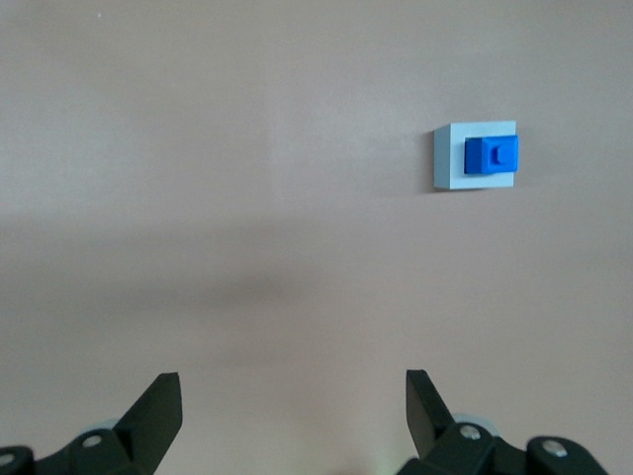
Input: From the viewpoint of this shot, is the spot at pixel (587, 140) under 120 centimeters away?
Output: Yep.
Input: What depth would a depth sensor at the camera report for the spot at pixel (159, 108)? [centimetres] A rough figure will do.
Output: About 60 centimeters.
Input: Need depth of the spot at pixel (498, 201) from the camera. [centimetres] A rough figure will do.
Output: About 62 centimeters.
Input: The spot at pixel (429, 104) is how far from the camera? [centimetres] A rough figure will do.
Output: About 60 centimeters.
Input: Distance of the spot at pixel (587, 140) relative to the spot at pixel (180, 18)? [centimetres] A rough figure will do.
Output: About 67 centimeters.
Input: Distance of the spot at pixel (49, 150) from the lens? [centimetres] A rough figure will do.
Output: About 61 centimeters.
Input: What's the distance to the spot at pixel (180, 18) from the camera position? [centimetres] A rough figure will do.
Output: About 58 centimeters.
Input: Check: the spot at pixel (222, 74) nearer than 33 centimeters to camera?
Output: Nope.
